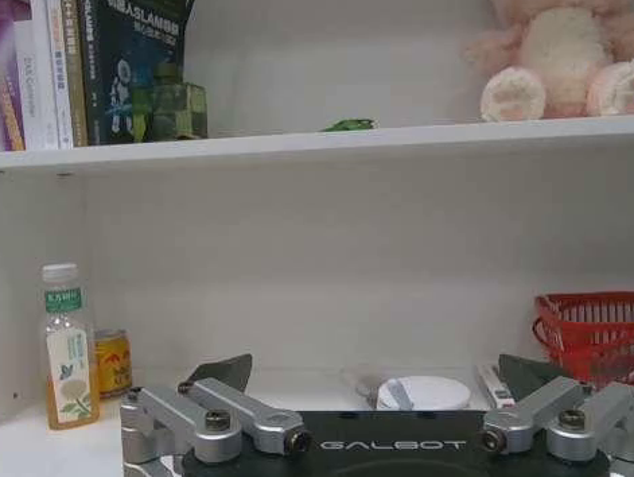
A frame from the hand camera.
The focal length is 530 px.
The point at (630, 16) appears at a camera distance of 62.0 centimetres.
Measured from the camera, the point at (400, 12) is 78.1 centimetres away.
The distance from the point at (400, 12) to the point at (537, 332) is 51.8 centimetres.
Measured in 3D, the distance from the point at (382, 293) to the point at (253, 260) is 21.3 centimetres.
